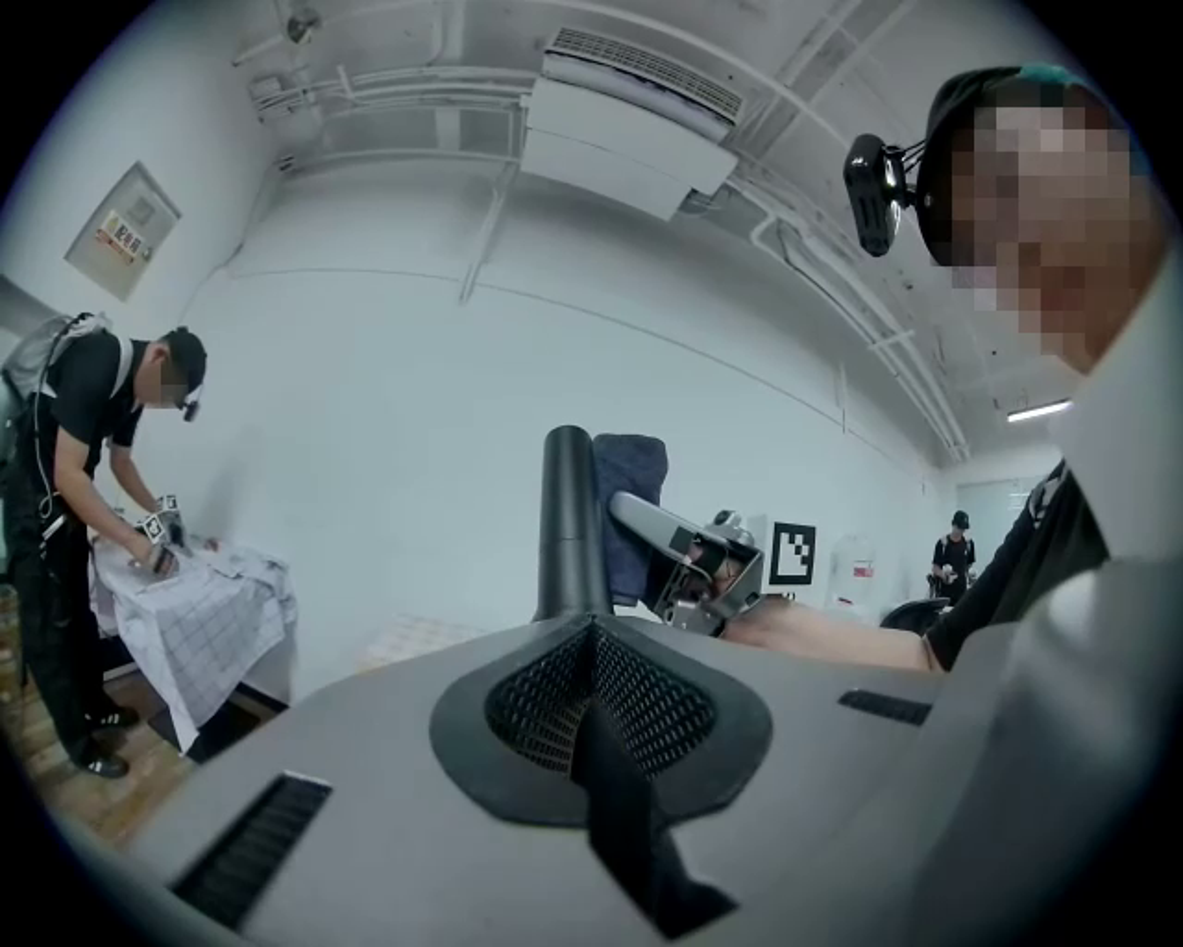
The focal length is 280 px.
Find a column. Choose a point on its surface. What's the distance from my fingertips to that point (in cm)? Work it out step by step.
Where the fingertips would meet: pixel (609, 604), depth ≈ 11.0 cm
Column: pixel (570, 522), depth ≈ 16.8 cm
Forward = object depth − fingertip depth = 16.8 − 11.0 = 5.8 cm
Right of the fingertips ≈ -2.0 cm
Down from the fingertips ≈ -2.5 cm
Total distance = √(forward² + right² + down²) = √(5.8² + (-2.0)² + (-2.5)²) = 6.6 cm
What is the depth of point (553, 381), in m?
1.134
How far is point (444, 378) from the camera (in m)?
1.017
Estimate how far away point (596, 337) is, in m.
1.212
